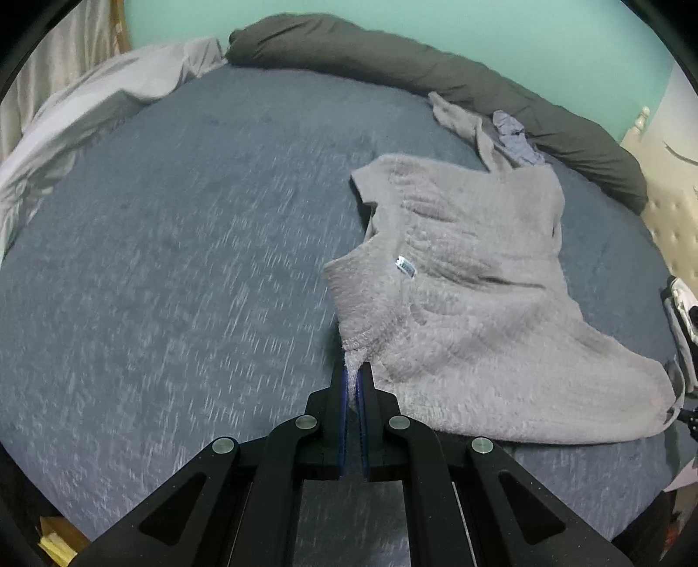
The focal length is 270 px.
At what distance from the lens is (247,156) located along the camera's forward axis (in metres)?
0.337

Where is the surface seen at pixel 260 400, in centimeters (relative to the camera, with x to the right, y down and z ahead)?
(-6.8, 7.6, 18.9)

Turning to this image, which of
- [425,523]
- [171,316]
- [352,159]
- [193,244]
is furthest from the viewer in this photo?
[352,159]

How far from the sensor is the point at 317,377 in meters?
0.207

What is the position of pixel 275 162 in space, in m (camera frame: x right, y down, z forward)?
(-0.103, -0.190, 0.337)

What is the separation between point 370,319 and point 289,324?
9.4cm

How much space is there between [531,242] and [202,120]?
600 mm

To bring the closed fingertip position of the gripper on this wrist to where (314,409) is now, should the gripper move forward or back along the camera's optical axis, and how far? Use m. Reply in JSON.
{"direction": "back", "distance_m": 0.041}

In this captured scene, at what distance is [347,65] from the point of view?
0.567 metres

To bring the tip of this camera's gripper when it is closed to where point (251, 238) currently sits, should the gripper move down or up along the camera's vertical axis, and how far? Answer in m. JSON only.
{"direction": "up", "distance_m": 0.097}

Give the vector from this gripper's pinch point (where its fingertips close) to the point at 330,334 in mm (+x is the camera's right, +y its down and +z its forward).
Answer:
(-16, -5, 97)

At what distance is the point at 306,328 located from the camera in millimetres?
227

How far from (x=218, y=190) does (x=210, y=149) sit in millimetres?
123

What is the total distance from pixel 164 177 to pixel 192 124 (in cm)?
19.3

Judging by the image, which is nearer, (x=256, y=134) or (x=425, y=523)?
(x=425, y=523)

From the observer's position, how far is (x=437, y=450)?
65mm

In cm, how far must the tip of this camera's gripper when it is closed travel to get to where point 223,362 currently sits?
12.1

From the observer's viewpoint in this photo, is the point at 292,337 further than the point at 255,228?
No

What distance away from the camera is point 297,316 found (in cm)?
23.0

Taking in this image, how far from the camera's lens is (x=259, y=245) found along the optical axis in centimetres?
26.0

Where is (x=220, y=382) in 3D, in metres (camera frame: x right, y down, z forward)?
(-0.100, 0.065, 0.188)

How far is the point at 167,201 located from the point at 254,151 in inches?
5.92

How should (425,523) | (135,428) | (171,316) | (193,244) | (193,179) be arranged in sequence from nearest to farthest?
(425,523), (135,428), (171,316), (193,244), (193,179)

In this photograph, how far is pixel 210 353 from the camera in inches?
7.77

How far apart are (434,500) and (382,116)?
621mm

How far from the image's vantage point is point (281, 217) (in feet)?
0.930

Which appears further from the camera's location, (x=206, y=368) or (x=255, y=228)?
(x=255, y=228)
